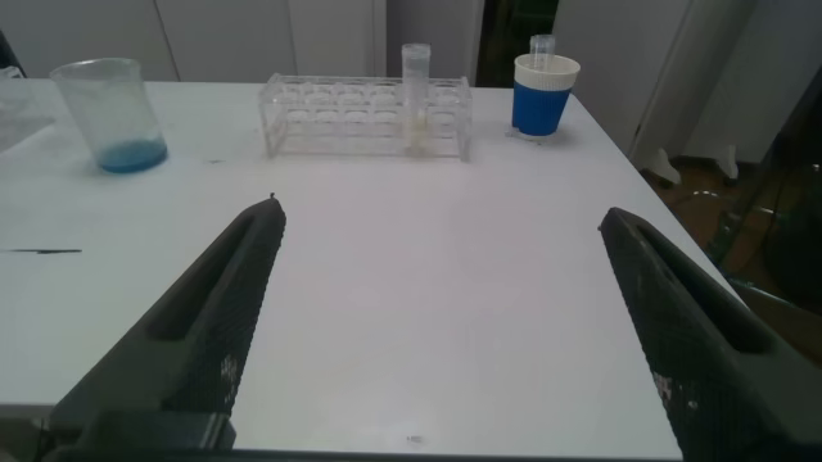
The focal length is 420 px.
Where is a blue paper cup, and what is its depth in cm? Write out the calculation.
Pixel: (543, 87)
Endpoints: (543, 134), (547, 68)
Size in pixels = √((547 − 543)² + (134 − 68)²) = 66 px
Real size ≈ 8.4 cm
Distance = focal length × real size / size in pixels = 420 × 8.4 / 66 = 53.5 cm
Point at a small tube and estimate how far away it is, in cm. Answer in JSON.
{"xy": [543, 42], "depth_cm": 51.9}
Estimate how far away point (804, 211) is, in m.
1.262
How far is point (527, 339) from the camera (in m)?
0.300
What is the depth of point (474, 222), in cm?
40.3
